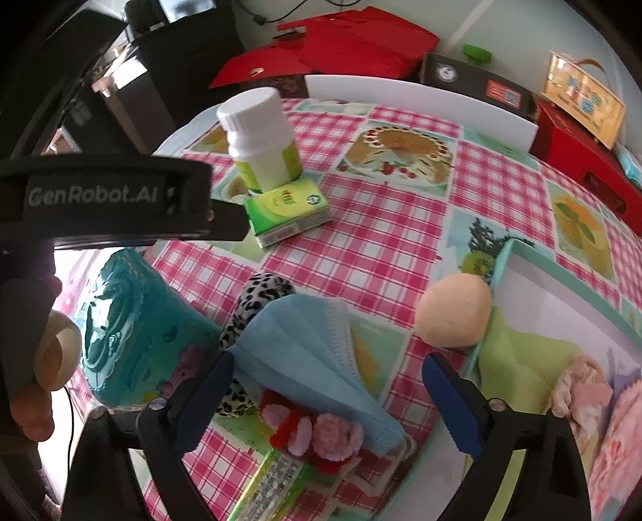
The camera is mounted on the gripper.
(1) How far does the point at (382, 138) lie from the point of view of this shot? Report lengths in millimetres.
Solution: Maybe 246mm.
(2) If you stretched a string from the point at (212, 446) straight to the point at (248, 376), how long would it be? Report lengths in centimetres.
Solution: About 8.4cm, straight-line.
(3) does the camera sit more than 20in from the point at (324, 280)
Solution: No.
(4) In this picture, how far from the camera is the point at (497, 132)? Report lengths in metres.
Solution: About 0.255m from the camera.
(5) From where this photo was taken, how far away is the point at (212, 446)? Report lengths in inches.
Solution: That's 5.2in.
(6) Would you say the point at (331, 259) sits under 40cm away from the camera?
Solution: Yes.
